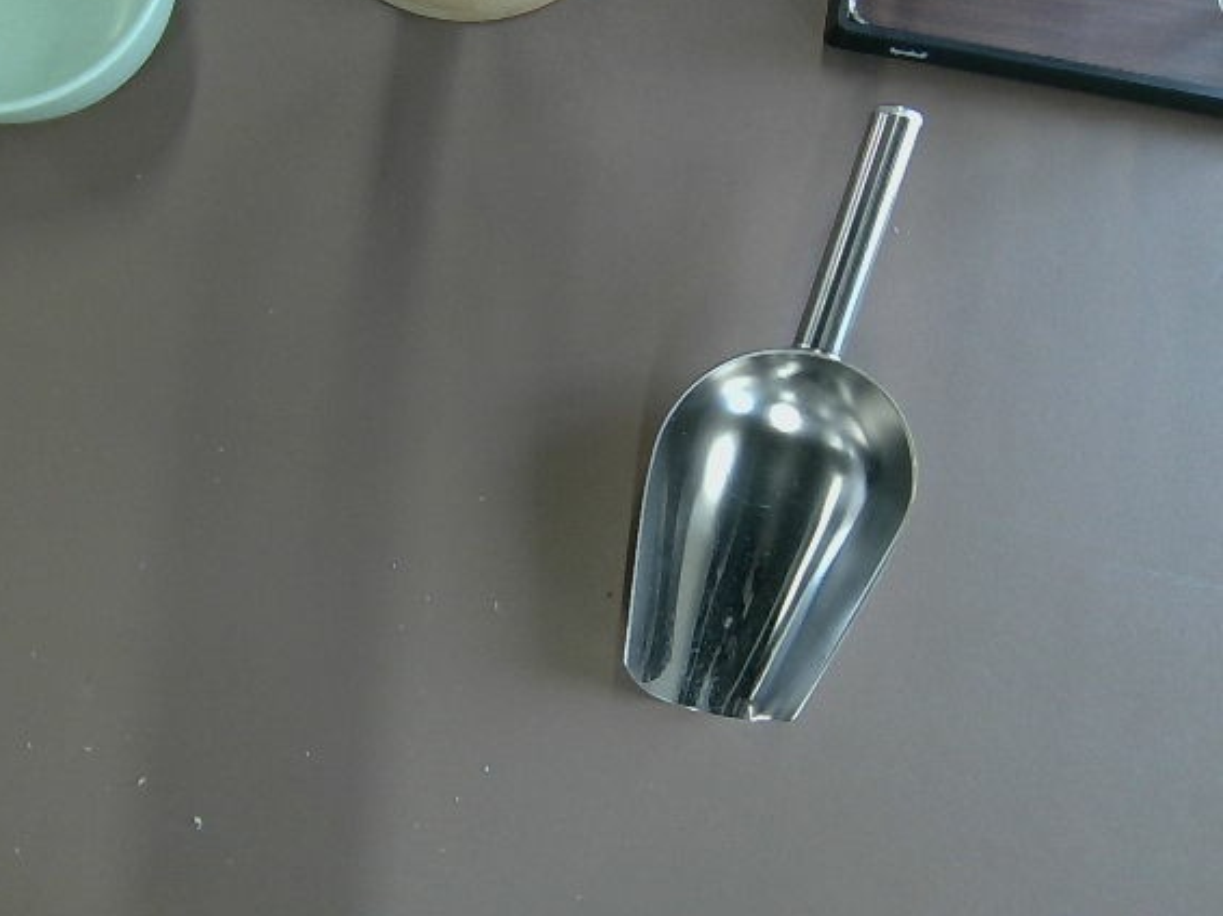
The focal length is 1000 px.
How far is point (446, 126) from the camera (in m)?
0.411
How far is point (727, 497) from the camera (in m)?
0.383
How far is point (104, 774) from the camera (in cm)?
38.8
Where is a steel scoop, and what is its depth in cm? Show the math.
Position in the image: (778, 491)
Opposite edges: (712, 371), (913, 460)
Apparent size = sqrt((913 - 712)^2 + (460 - 371)^2) = 220 px
True size ≈ 8.0 cm
Depth = focal length * true size / apparent size = 1000 * 8.0 / 220 = 36.4 cm
